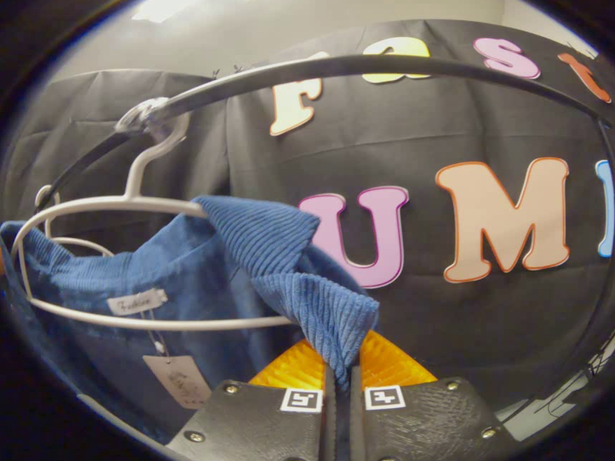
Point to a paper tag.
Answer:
(177, 379)

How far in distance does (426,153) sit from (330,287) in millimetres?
500

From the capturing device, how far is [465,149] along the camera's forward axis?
1.325 feet

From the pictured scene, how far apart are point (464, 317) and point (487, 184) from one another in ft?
1.235

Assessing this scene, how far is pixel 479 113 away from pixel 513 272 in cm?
45.0

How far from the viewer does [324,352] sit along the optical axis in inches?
3.73

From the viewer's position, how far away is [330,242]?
64.5 cm

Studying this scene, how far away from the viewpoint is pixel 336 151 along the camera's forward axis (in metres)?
0.597

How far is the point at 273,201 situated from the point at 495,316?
2.488 ft

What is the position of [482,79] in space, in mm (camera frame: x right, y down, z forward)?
(121, -129, 94)

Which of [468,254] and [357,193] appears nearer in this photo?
[468,254]

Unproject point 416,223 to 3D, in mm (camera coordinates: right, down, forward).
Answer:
(255, -21, 497)

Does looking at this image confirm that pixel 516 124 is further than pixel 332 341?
Yes

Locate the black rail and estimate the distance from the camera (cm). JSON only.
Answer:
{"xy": [381, 66], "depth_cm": 10.5}

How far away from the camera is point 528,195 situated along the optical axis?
12.71 inches

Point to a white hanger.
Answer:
(116,204)

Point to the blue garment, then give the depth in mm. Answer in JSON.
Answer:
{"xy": [195, 283], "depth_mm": 148}

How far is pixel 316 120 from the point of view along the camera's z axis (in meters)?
0.628

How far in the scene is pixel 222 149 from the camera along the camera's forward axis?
2.751ft

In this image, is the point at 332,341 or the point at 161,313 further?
the point at 161,313

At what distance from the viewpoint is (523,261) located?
1.146ft
